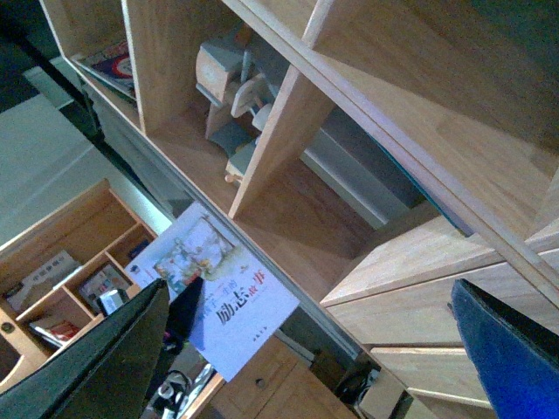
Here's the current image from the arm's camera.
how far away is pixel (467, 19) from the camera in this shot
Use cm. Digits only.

51.3

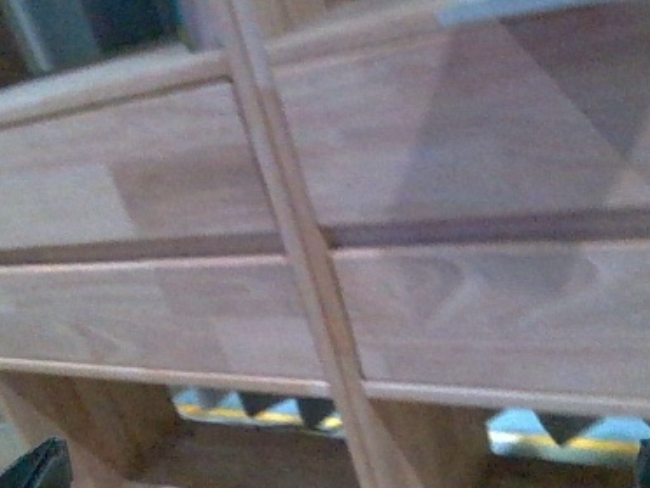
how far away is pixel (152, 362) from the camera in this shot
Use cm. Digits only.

75.8

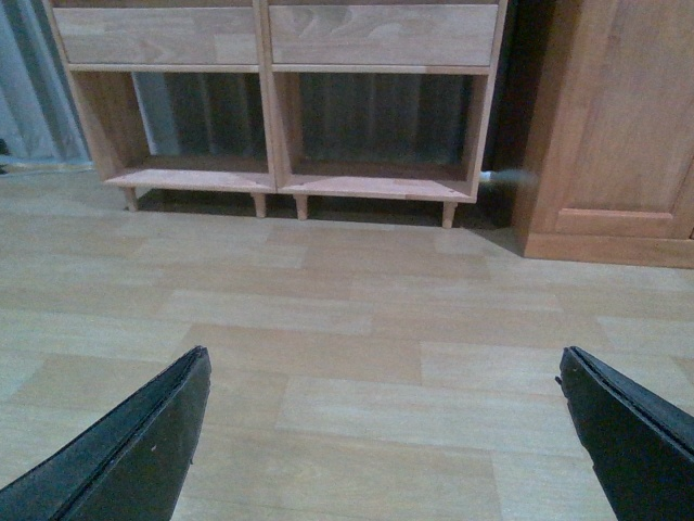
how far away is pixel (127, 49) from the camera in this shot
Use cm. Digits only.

116.0

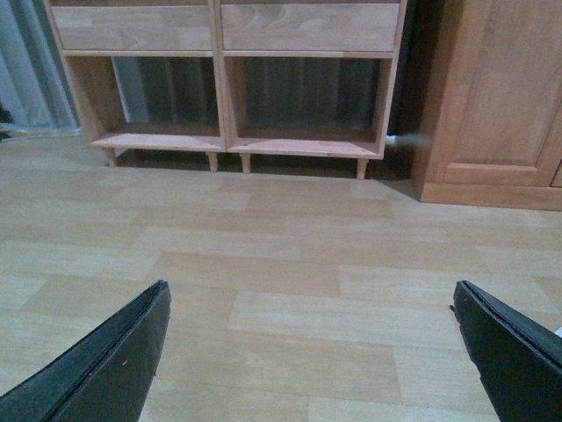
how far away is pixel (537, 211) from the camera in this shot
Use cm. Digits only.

117.3

